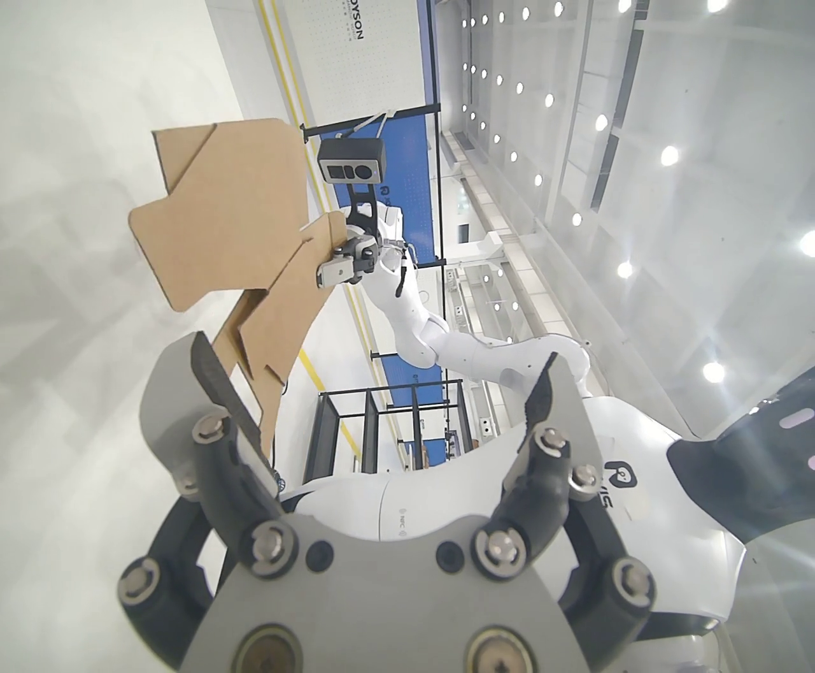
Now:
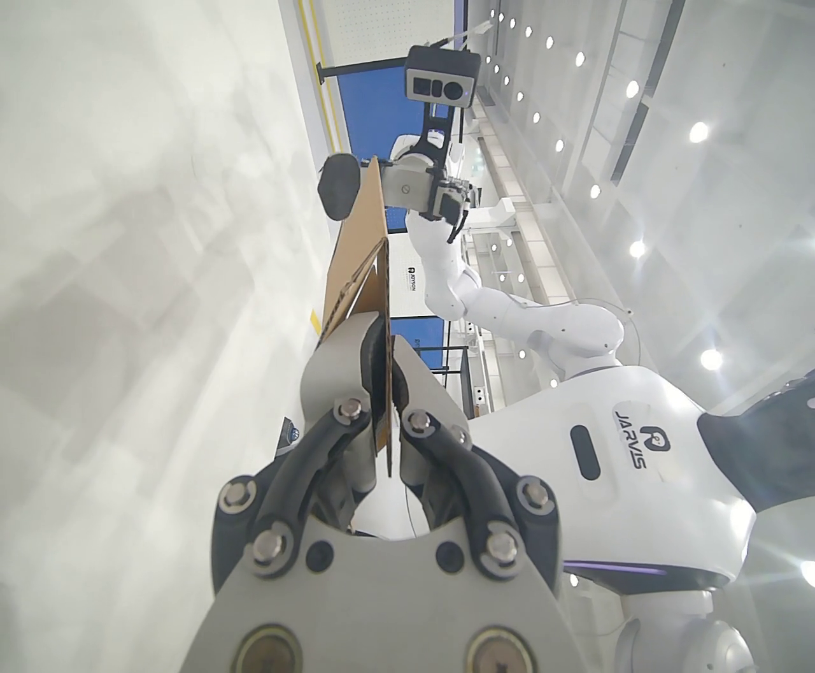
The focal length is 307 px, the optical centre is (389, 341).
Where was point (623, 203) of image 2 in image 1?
[605, 228]
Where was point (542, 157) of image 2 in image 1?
[523, 192]
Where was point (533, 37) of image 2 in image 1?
[504, 85]
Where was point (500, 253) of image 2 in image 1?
[493, 283]
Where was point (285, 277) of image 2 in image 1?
hidden
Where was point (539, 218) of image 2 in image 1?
[526, 248]
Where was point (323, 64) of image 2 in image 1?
[306, 125]
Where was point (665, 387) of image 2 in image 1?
[633, 417]
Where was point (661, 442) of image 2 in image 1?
[627, 478]
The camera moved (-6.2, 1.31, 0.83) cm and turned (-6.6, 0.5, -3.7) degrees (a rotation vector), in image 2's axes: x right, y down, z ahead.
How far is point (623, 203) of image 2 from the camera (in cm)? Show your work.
Same point in image 1: (605, 228)
Lens distortion: too large to triangulate
Depth ≈ 412.1 cm
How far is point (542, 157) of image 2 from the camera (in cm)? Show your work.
Same point in image 1: (523, 192)
Lens distortion: small
With the camera's turn undone = (523, 192) rotated by (6.6, -0.5, 3.7) degrees = (539, 156)
Parallax in x = 539 − 542 = -3 px, too small to triangulate
Depth ≈ 561.6 cm
